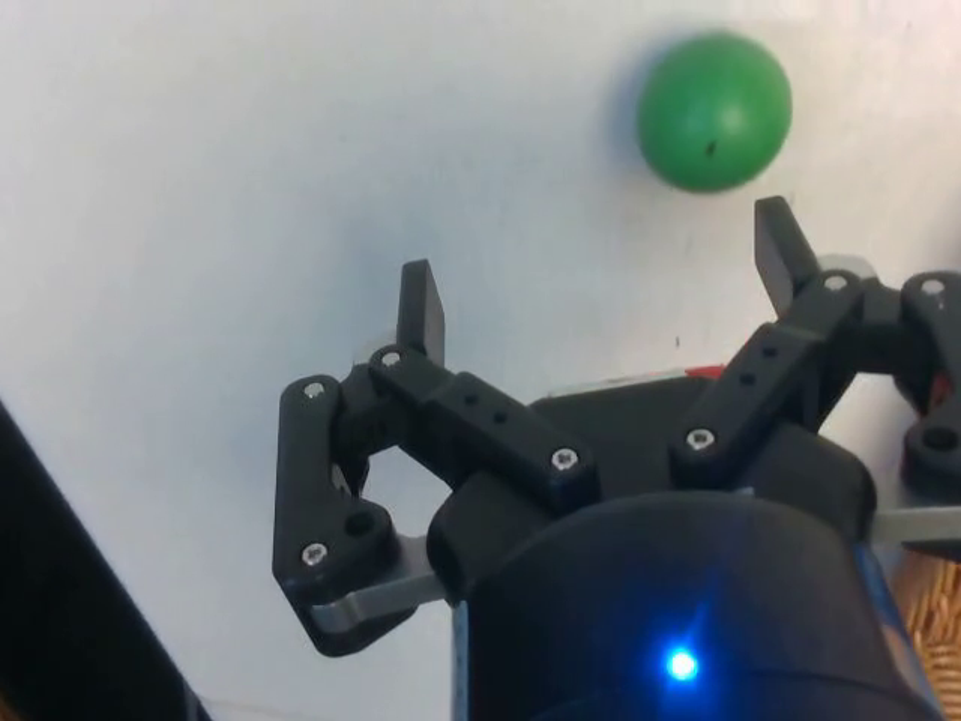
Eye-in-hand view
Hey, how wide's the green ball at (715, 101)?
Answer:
In reality, the green ball at (715, 101) is 41 millimeters wide.
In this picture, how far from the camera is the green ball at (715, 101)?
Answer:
The camera is separated from the green ball at (715, 101) by 247 millimeters.
